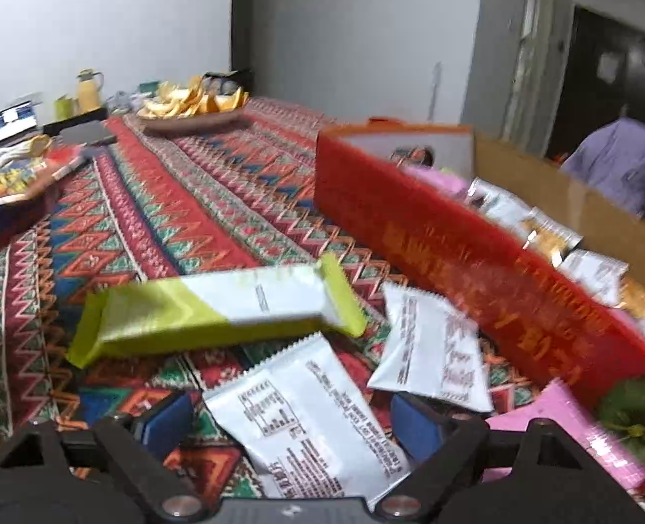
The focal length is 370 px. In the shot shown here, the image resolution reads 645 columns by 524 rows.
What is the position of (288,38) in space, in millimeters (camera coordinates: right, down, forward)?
(-300, -2352, 3371)

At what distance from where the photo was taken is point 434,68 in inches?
93.18

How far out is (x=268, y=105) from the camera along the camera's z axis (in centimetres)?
67.5

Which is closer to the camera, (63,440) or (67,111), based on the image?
(63,440)

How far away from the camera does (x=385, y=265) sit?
25.6cm

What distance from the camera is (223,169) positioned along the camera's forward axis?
0.378 meters

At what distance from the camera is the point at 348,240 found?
27.9cm

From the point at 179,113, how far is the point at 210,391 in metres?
0.499

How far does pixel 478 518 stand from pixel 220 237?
0.250 metres

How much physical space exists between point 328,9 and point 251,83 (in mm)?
1431

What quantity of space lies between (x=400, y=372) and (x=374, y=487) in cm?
5.9

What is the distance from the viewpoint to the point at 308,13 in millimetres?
3028

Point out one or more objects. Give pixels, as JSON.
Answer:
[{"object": "white sachet", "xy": [317, 428]}]

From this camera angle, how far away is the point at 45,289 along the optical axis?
7.95 inches

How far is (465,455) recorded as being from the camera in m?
0.070

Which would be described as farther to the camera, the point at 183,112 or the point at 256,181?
the point at 183,112

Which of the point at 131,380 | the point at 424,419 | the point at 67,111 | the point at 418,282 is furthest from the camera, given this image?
the point at 67,111

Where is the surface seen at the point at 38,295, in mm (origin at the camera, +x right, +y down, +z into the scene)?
(-190, 16, 197)
